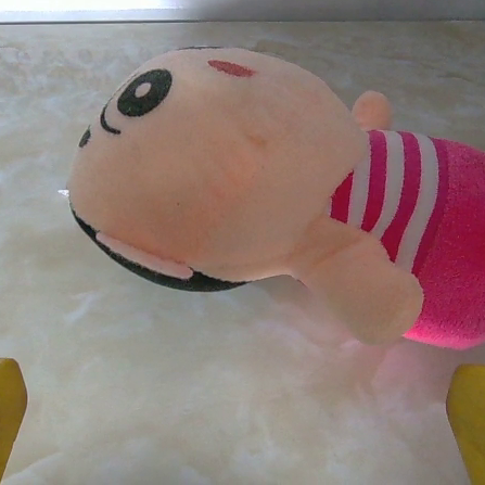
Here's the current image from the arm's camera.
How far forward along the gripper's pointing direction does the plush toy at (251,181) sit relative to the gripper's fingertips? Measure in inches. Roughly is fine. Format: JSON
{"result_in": 2}
